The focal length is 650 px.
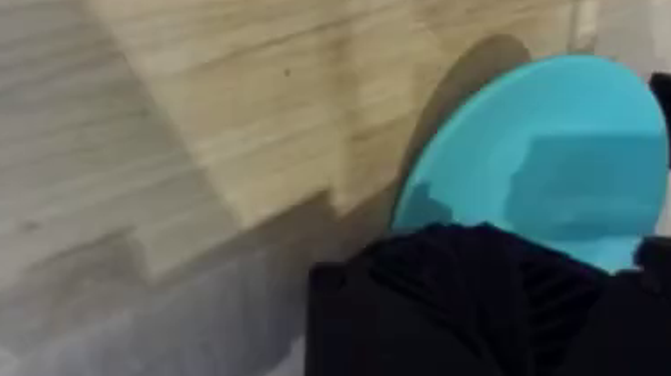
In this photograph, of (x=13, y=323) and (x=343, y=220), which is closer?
(x=13, y=323)

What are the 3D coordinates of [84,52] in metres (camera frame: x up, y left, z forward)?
(0.023, 0.042, 0.107)

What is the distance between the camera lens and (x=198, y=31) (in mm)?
125

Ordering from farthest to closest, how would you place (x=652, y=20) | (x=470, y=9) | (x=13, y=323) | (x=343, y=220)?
(x=652, y=20) > (x=470, y=9) > (x=343, y=220) > (x=13, y=323)

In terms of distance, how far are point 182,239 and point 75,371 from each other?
33mm

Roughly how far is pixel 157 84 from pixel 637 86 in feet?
0.511

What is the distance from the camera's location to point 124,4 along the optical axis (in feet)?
0.363

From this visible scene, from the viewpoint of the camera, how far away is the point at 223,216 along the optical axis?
144 mm

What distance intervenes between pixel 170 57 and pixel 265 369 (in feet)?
0.296

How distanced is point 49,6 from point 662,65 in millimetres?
378

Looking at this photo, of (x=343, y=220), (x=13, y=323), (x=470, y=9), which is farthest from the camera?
(x=470, y=9)

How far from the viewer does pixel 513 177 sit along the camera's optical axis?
0.210 meters

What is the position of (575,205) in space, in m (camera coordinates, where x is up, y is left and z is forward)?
(-0.006, -0.078, 0.219)

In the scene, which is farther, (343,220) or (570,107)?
(570,107)

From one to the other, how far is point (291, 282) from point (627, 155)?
12.1cm

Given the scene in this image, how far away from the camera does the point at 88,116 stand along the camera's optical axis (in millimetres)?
111

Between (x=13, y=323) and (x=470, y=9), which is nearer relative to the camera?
(x=13, y=323)

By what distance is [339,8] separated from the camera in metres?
0.156

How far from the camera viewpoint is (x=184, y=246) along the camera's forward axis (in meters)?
0.138

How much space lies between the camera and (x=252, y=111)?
0.467ft

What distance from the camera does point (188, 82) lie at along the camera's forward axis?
126mm

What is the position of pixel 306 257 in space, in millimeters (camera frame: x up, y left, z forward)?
(-19, 8, 173)

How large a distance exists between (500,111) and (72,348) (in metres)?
0.138
